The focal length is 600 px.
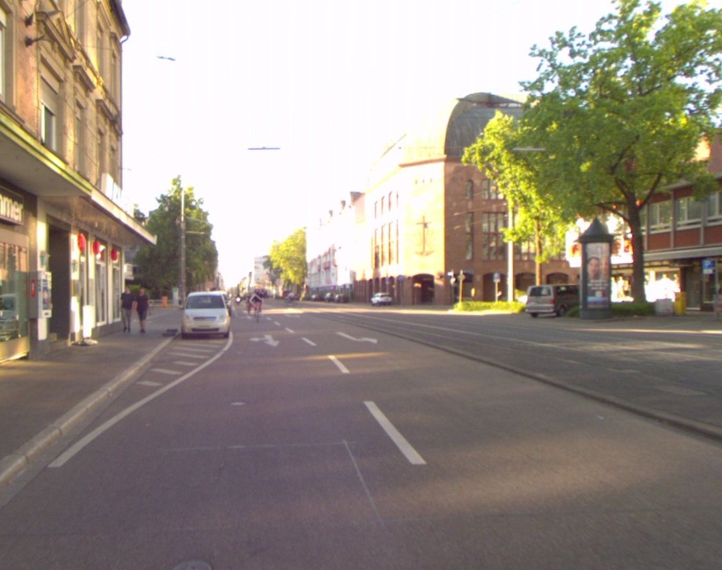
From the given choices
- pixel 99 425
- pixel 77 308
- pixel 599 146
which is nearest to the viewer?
pixel 99 425

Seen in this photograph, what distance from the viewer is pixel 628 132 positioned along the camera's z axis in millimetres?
35271

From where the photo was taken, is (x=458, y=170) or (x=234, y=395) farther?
(x=458, y=170)

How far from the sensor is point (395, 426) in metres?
7.33

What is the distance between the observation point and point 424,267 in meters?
70.2

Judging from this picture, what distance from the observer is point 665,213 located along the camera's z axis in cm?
4339

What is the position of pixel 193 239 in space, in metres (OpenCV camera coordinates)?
(-19.11, -5.12, 65.21)

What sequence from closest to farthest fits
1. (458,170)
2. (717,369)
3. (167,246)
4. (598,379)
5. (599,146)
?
(598,379) → (717,369) → (599,146) → (167,246) → (458,170)

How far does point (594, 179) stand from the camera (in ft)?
113

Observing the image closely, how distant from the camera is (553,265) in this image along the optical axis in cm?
7248

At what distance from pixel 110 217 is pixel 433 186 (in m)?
56.2

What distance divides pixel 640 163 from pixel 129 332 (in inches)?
1128

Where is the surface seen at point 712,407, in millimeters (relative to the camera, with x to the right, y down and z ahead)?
(4173, 1522, 8252)

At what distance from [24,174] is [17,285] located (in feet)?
10.7

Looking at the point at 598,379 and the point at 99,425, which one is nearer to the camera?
the point at 99,425

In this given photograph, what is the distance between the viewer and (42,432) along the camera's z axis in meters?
6.48

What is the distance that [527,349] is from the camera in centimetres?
1544

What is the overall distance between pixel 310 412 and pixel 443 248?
61898 millimetres

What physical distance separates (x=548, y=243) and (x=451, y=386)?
50.4m

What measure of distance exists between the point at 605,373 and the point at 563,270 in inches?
2600

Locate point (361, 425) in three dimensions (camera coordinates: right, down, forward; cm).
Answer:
(-6, 170, 734)

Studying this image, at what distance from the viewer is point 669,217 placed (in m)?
47.4

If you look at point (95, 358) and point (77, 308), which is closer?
point (95, 358)
